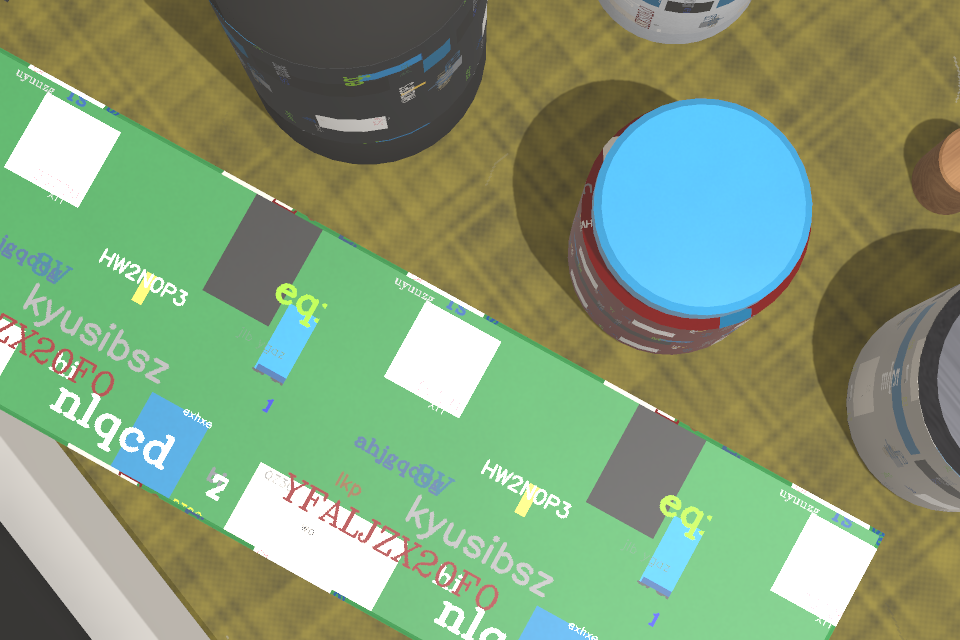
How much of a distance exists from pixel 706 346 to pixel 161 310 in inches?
12.98

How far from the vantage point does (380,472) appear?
14.71 inches

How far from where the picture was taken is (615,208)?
0.583 meters

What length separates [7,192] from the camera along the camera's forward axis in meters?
0.378

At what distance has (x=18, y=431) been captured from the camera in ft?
4.981

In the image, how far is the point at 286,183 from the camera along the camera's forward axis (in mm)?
700

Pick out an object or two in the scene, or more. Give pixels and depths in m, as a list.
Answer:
- jar (689, 226): 0.583 m

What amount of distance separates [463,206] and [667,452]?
0.333 metres

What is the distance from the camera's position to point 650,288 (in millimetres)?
581

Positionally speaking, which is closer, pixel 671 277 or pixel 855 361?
pixel 671 277

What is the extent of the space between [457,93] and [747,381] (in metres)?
0.132

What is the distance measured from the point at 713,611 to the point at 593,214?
230mm

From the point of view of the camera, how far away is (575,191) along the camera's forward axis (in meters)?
0.700

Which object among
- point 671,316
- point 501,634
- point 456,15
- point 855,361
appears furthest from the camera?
point 855,361

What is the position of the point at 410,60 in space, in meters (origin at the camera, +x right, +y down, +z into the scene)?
(-0.018, -0.066, 0.563)

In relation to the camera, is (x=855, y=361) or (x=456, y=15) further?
(x=855, y=361)

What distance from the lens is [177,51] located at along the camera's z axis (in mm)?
704

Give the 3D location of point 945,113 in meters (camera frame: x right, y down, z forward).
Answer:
(0.148, -0.066, 0.702)
